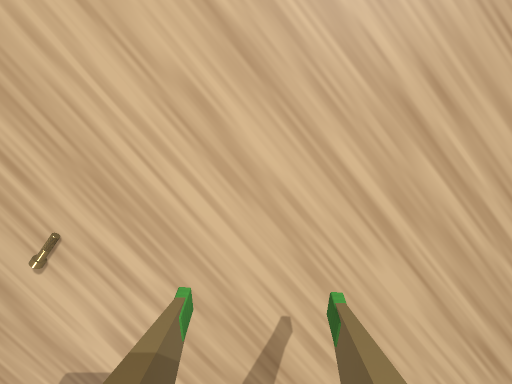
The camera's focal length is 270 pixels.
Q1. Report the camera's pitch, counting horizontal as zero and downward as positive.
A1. 81°

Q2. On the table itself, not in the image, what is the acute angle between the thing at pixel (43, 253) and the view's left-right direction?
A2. 53°

